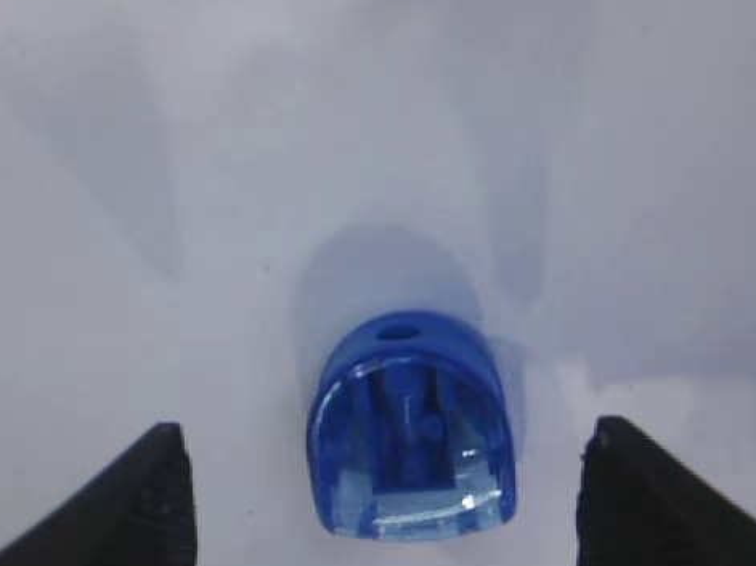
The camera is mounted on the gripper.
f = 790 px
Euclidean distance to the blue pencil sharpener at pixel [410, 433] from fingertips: 1.6 cm
